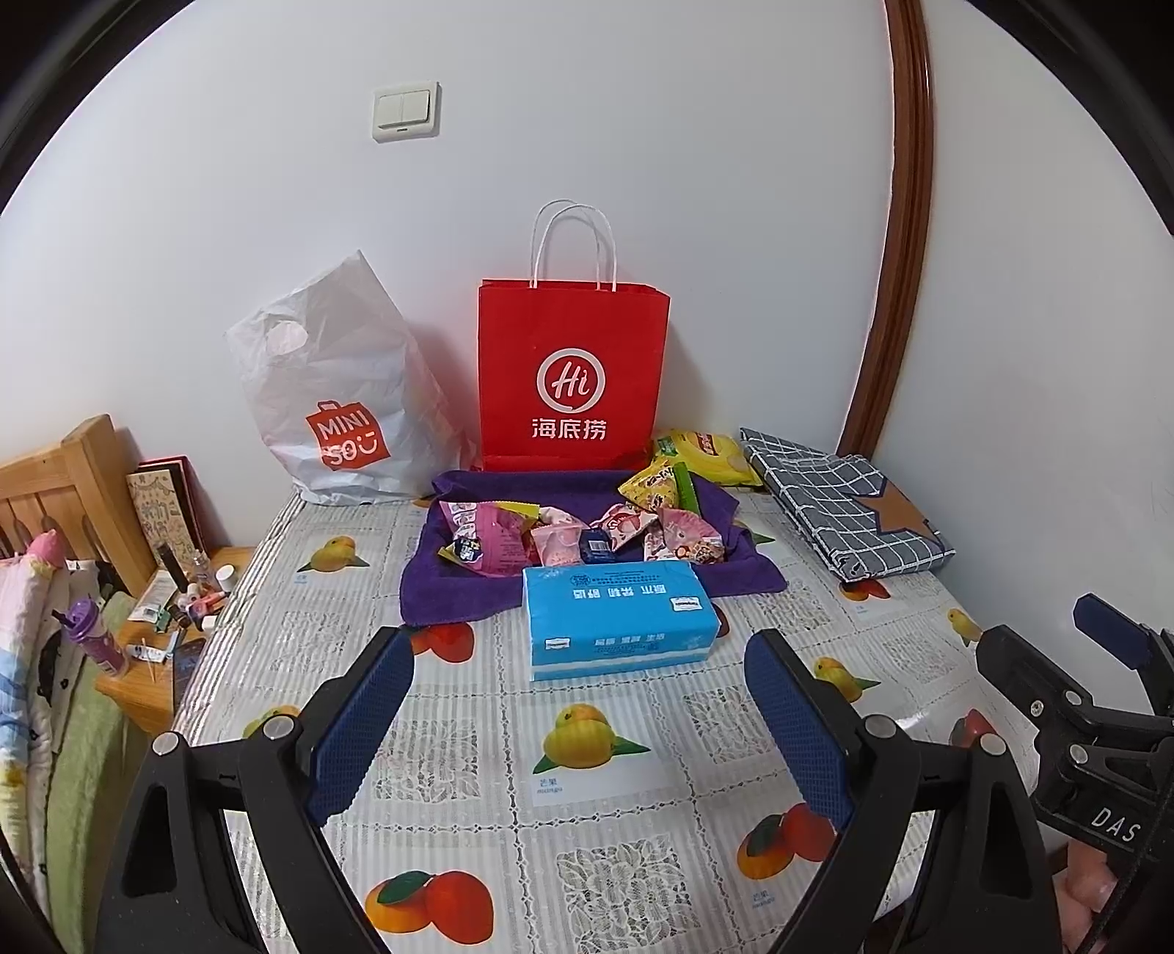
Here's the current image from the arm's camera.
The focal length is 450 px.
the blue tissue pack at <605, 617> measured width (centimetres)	9.4
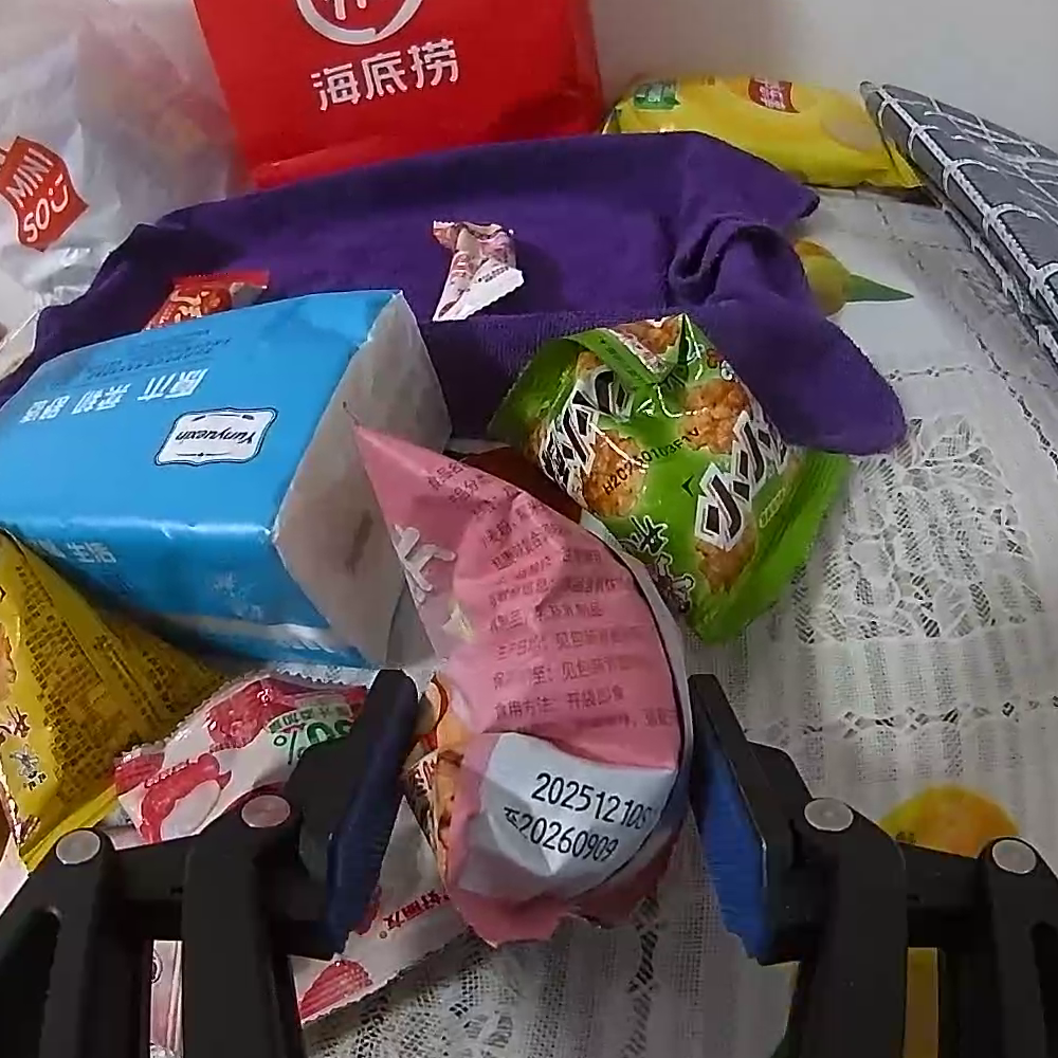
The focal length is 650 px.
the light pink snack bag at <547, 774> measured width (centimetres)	3.9
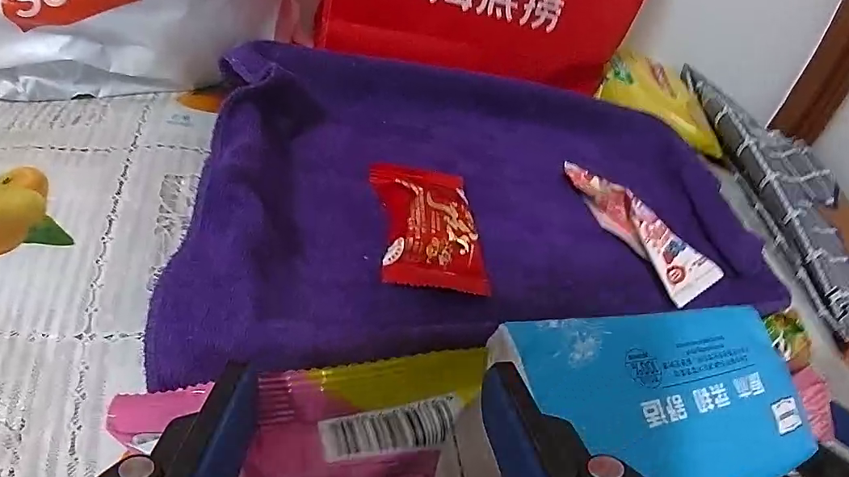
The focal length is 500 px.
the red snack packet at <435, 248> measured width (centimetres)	4.3
